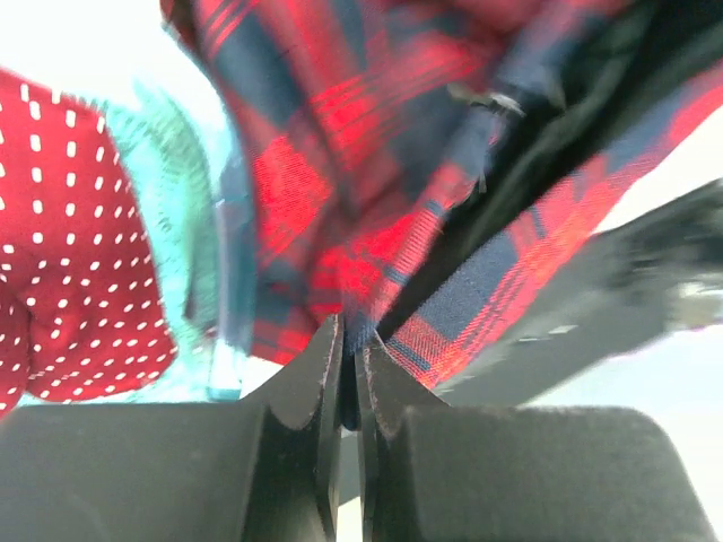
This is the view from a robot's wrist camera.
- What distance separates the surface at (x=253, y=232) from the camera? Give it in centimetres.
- 21.2 centimetres.
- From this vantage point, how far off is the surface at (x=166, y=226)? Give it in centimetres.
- Around 26.8 centimetres.
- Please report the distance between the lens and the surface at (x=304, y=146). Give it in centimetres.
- Close to 21.3 centimetres.
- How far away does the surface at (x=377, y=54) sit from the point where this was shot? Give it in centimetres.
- About 19.9 centimetres from the camera.
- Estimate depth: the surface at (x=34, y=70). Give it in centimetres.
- Maybe 23.0 centimetres.
